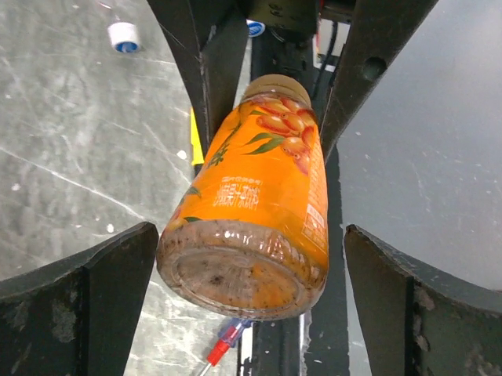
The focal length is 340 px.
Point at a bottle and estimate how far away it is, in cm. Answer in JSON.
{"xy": [261, 196], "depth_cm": 10.7}
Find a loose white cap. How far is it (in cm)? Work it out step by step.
Position in the image: (124, 37)
Endpoints: (109, 41), (139, 33)
Apparent size = √((139 - 109)² + (41 - 33)²) = 31 px
Physical size ≈ 3.2 cm
Distance from the camera = focal length · physical size / apparent size = 340 · 3.2 / 31 = 35.1 cm
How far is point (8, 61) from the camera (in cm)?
35.0
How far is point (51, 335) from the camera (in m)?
0.08
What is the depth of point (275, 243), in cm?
10.0
